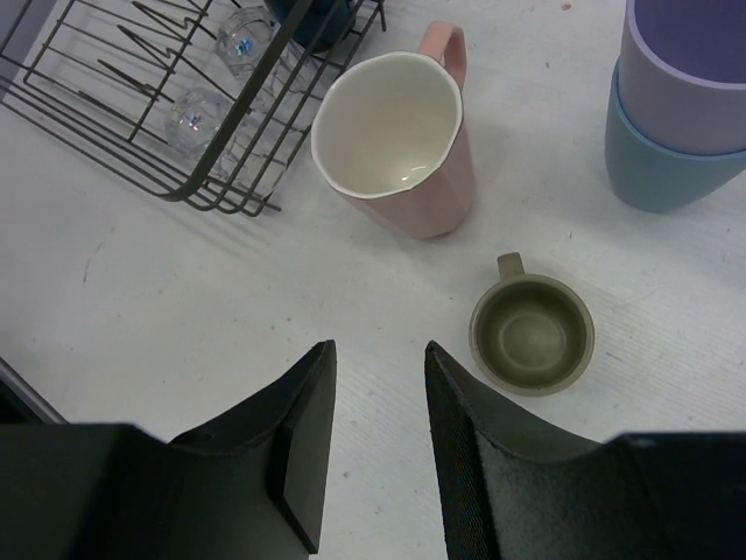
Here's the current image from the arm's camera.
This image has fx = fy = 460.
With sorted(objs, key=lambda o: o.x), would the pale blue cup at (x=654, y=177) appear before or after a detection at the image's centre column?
after
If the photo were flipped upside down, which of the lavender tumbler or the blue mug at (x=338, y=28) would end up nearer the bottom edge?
the blue mug
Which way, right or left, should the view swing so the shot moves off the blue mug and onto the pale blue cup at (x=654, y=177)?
right
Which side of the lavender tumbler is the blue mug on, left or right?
left
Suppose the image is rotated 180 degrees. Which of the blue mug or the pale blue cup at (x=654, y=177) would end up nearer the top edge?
the pale blue cup
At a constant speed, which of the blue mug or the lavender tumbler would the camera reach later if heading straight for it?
the blue mug
